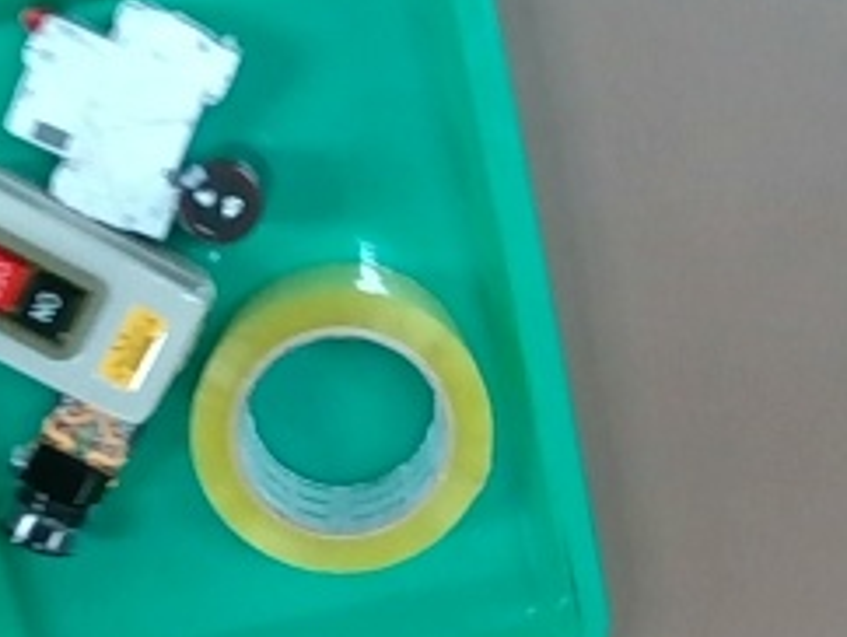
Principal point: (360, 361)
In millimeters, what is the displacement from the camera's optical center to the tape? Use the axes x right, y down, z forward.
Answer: (-21, 62, 521)
